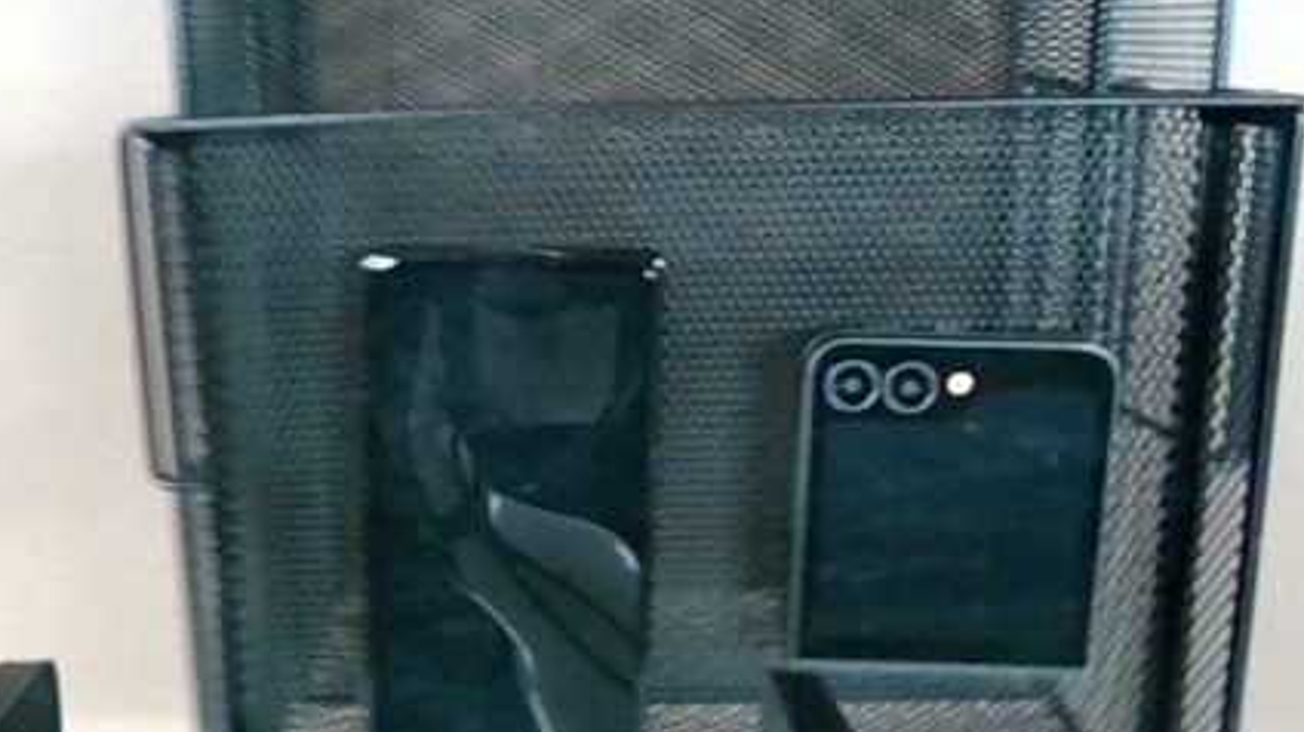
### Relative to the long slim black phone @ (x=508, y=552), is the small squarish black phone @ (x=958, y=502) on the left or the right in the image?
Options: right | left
right

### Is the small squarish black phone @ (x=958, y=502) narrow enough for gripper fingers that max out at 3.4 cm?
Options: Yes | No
No

